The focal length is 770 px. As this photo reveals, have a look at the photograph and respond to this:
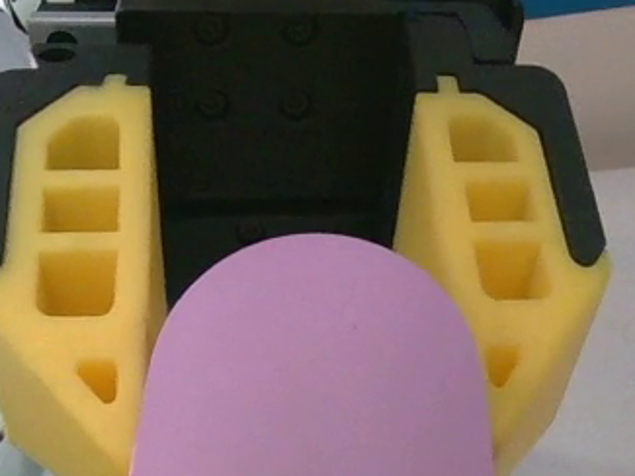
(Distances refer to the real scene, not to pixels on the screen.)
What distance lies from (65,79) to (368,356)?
7.0 centimetres

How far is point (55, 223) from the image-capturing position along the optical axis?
0.111 metres

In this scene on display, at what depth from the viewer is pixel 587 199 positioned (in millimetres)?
116

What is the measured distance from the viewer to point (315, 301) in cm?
9.1

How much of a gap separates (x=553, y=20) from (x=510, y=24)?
0.575 metres

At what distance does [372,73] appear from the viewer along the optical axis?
0.146 metres

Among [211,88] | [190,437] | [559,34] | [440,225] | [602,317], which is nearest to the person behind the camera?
[190,437]

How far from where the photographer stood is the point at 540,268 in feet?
0.365

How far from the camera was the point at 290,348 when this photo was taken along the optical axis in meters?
0.087

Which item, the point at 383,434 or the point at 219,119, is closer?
the point at 383,434

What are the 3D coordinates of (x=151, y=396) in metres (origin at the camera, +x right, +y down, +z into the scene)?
(-0.019, 0.018, 0.085)

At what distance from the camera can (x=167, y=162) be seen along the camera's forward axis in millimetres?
153

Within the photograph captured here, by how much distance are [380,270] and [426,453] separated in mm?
23

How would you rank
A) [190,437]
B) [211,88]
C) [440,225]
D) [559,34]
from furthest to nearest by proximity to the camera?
1. [559,34]
2. [211,88]
3. [440,225]
4. [190,437]

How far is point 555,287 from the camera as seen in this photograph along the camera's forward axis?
0.351ft

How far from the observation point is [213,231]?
0.524 ft

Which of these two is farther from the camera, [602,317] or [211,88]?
[602,317]

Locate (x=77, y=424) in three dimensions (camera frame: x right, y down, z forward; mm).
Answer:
(-29, 23, 93)

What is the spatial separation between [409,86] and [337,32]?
18 mm

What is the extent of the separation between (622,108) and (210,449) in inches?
28.56

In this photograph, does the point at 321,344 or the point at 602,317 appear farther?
the point at 602,317

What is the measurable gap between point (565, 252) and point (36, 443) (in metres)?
0.079

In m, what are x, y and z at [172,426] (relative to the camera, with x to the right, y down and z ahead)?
(-0.016, 0.021, 0.083)
